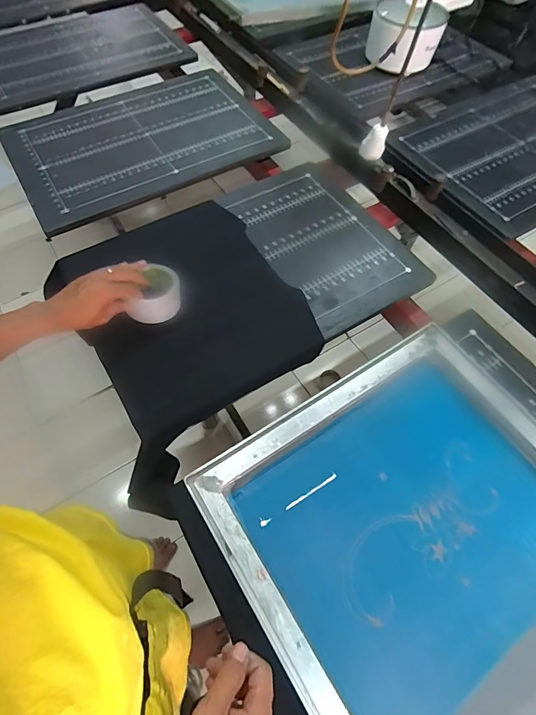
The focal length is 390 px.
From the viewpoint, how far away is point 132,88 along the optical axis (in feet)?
3.196

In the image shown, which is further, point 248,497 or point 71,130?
point 71,130

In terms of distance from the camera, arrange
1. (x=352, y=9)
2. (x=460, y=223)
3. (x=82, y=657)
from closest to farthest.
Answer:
(x=82, y=657) < (x=460, y=223) < (x=352, y=9)

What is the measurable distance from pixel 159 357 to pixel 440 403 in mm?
453

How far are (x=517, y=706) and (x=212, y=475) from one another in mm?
429

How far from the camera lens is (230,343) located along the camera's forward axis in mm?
673

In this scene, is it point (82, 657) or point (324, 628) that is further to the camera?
point (324, 628)

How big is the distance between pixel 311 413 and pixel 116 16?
4.389ft

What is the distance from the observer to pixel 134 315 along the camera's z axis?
1.956ft

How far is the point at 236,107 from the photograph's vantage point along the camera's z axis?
3.103 ft

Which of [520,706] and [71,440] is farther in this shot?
[71,440]

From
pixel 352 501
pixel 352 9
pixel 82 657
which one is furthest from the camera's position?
pixel 352 9

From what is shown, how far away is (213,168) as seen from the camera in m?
0.847

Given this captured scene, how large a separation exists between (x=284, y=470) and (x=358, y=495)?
10.4 centimetres

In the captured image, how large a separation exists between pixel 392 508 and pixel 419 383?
0.639 ft

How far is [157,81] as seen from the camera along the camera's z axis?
0.975 meters

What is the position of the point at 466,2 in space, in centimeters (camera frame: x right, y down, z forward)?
(53.2, -96.4, 104.0)

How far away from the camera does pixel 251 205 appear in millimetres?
788

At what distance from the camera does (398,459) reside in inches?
22.80

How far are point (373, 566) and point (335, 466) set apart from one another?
4.97 inches

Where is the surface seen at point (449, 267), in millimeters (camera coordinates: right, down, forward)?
(791, -401, 1747)

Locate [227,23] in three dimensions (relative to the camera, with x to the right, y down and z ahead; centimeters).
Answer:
(-11.9, -96.1, 105.8)

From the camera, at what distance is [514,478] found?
58.0cm
